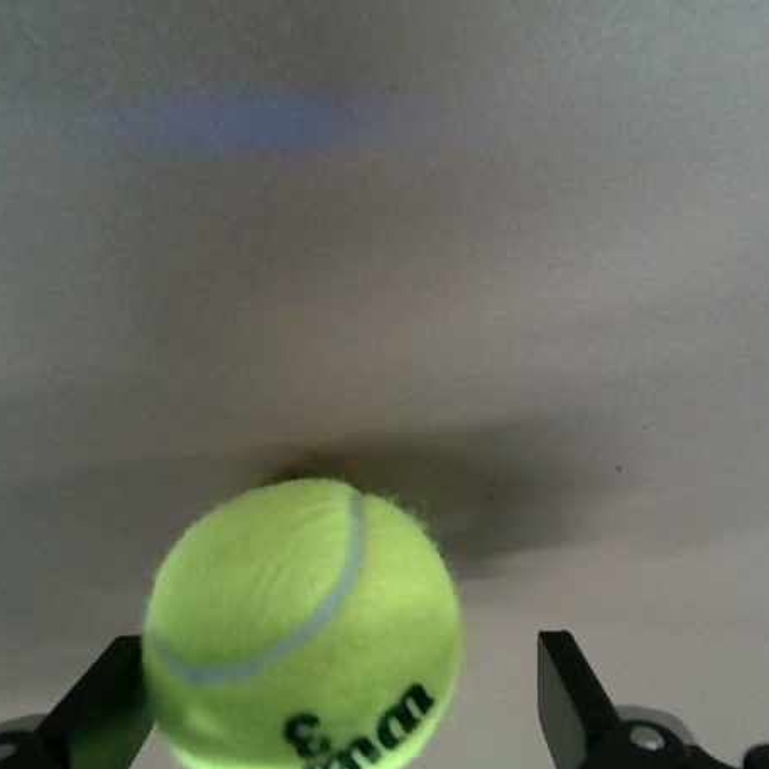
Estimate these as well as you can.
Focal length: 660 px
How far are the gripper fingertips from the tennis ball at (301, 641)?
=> 5.2cm
